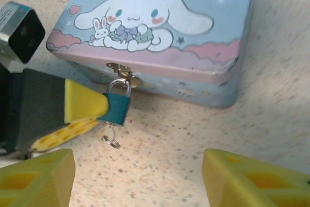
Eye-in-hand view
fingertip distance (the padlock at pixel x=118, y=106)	0.088 m
